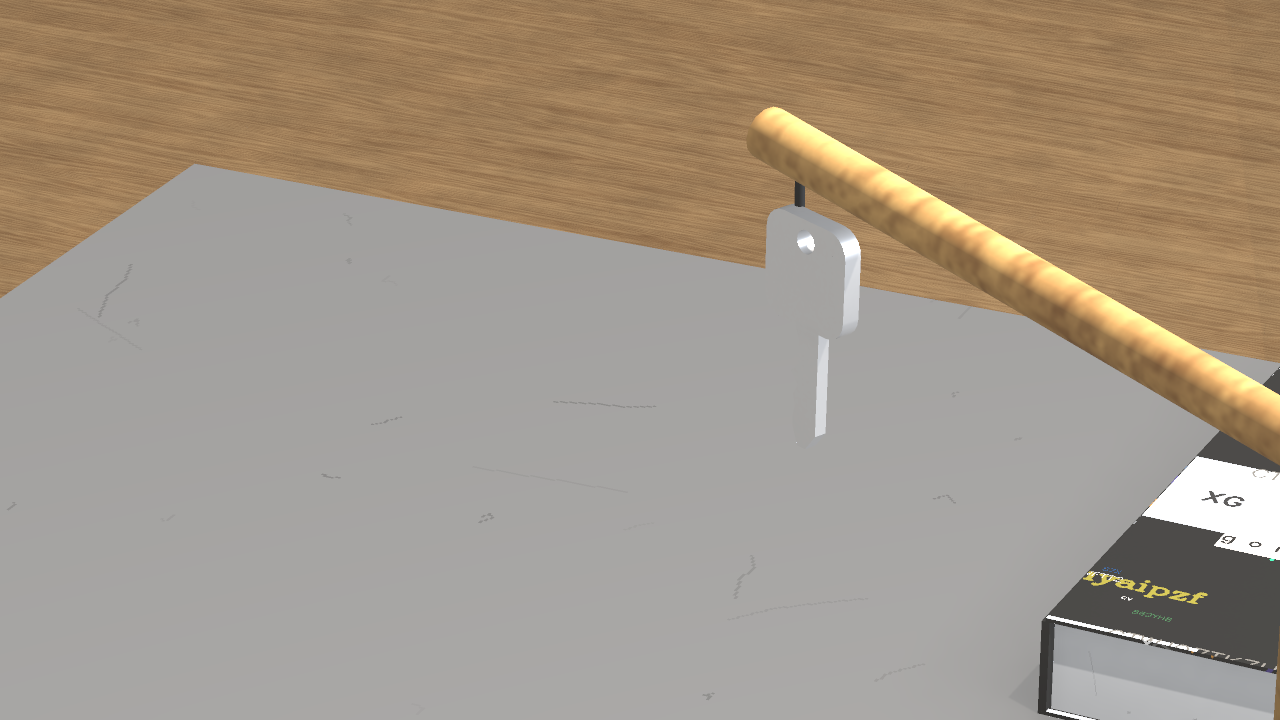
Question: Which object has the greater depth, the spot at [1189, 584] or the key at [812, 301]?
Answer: the spot at [1189, 584]

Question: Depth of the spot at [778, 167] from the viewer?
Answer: 77.8 cm

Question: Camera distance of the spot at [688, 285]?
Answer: 137.2 cm

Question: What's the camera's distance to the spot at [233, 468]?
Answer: 126.4 cm

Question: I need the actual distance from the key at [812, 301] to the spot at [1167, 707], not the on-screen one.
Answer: 37.5 cm

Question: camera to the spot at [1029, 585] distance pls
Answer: 120.7 cm

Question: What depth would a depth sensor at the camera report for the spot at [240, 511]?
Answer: 124.2 cm

